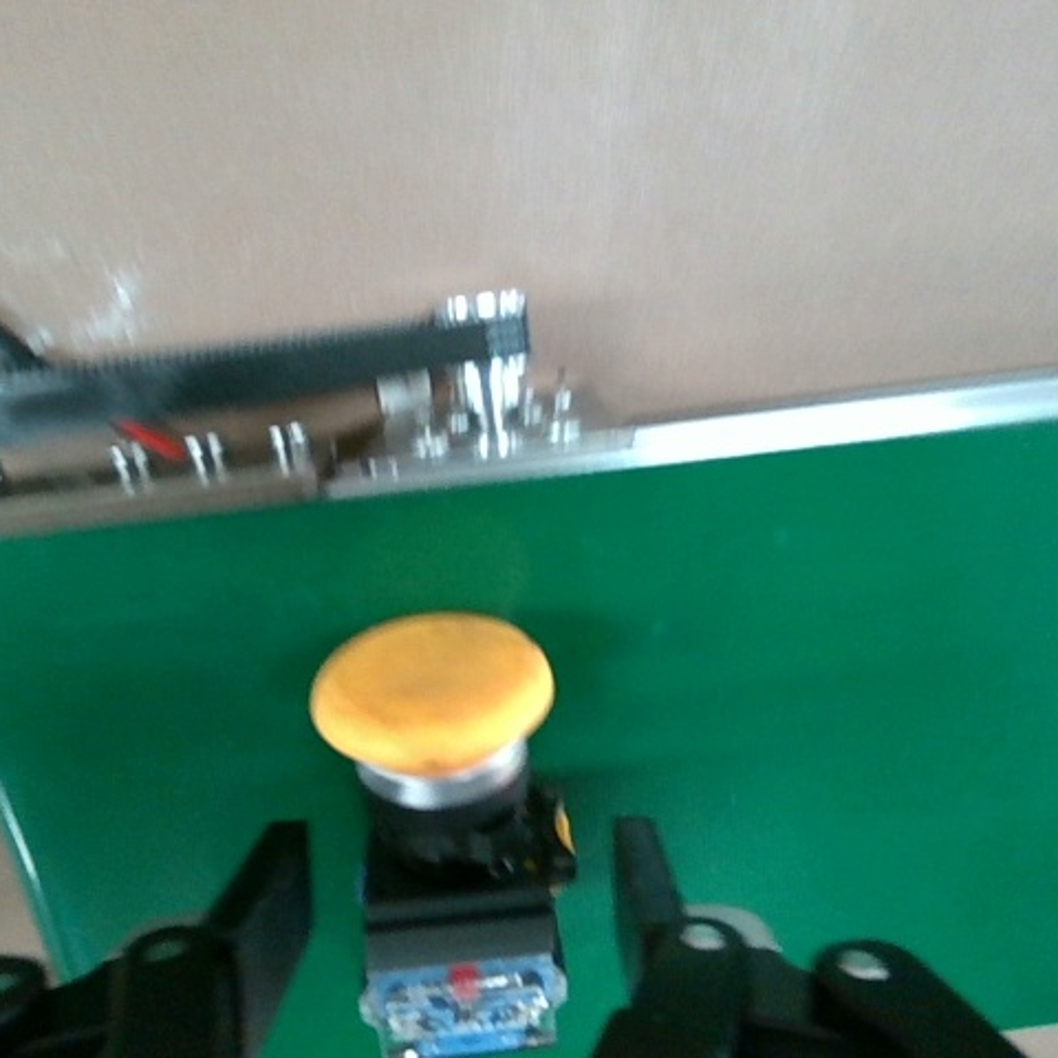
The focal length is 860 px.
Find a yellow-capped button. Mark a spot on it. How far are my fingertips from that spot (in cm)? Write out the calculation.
Where the fingertips would meet: at (462, 861), depth ≈ 16.4 cm
Yellow-capped button: at (424, 695), depth ≈ 14.4 cm
Ahead = object depth − fingertip depth = 14.4 − 16.4 = -2.0 cm
Right of the fingertips ≈ -0.5 cm
Down from the fingertips ≈ -3.6 cm
Total distance = √(ahead² + right² + down²) = √((-2.0)² + (-0.5)² + (-3.6)²) = 4.1 cm
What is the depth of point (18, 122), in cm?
18.6
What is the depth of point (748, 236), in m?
0.205
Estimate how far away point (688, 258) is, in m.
0.206
